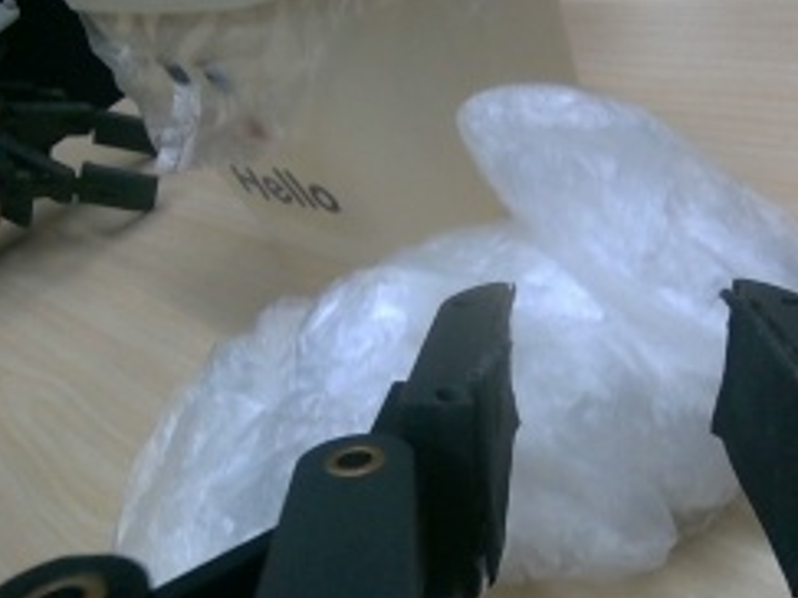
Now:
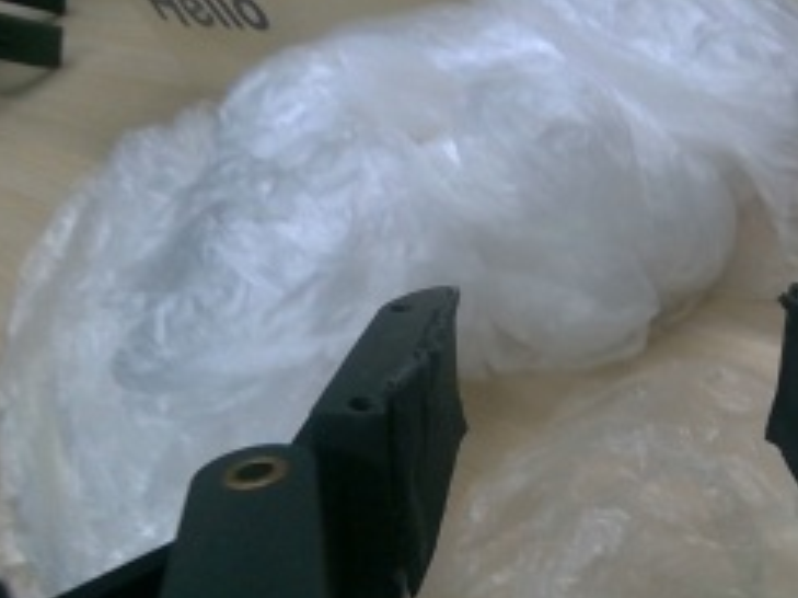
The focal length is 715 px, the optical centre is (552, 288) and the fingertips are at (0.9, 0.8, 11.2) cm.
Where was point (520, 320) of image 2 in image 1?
[554, 546]
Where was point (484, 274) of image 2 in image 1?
[526, 489]
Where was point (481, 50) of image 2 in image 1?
[525, 296]
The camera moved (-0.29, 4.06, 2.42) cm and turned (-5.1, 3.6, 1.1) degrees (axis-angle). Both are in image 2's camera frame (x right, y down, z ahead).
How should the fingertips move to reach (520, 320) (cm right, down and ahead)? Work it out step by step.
Match in image 1: (554, 546)
Lens distortion: small
With the camera's turn undone = (554, 546) rotated by (5.1, -3.6, -1.1) degrees = (514, 477)
Disparity in y = 477 - 320 = 157 px
Pixels from centre = 477 - 288 = 189 px
Depth = (focal length · move down - pixels from centre · move ahead) / disparity = (715 · 4.06 - 189 · 2.42) / 157 = (2902.9 - 457.38) / 157 = 2445.52 / 157 = 15.6 cm
Right of the camera = (x - centre x) · depth / focal length = (520 - 552) · 15.6 / 715 = -0.7 cm
Down from the camera = (y - centre y) · depth / focal length = (320 - 288) · 15.6 / 715 = 0.7 cm
From the fingertips = (right, down, depth) - fingertips = (-0.7, 0.7, 15.6) - (0.9, 0.8, 11.2) = (-1.6, -0.1, 4.4) cm
Between the fingers? no
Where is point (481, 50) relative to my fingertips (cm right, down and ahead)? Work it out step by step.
Match in image 1: (525, 296)
Lens distortion: small
With the camera's turn undone = (525, 296) rotated by (5.1, -3.6, -1.1) degrees = (479, 233)
Disparity in y = 233 - 50 = 183 px
Pixels from centre = 233 - 288 = -55 px
Depth = (focal length · move down - pixels from centre · move ahead) / disparity = (715 · 4.06 - (-55) · 2.42) / 183 = (2902.9 - (-133.1)) / 183 = 3036 / 183 = 16.6 cm
Right of the camera = (x - centre x) · depth / focal length = (481 - 552) · 16.6 / 715 = -1.6 cm
Down from the camera = (y - centre y) · depth / focal length = (50 - 288) · 16.6 / 715 = -5.5 cm
From the fingertips = (right, down, depth) - fingertips = (-1.6, -5.5, 16.6) - (0.9, 0.8, 11.2) = (-2.5, -6.3, 5.4) cm
Between the fingers? no
